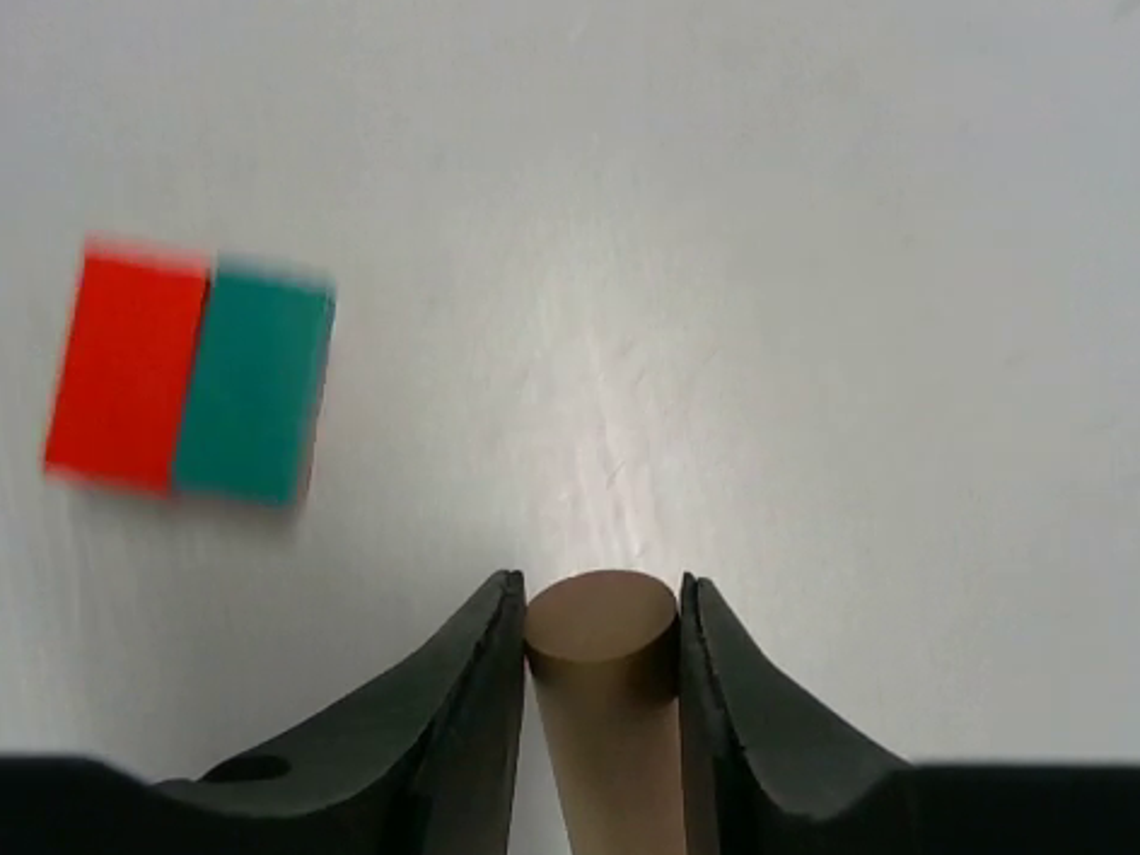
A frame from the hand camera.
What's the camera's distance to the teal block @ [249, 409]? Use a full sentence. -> The distance between the lens and the teal block @ [249, 409] is 20.8 cm.
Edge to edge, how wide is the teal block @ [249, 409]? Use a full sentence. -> To grasp the teal block @ [249, 409], the gripper must open about 2.7 cm.
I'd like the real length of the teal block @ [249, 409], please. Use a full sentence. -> The length of the teal block @ [249, 409] is about 5.0 cm.
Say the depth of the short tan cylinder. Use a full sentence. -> From the viewpoint of this photo, the short tan cylinder is 13.9 cm away.
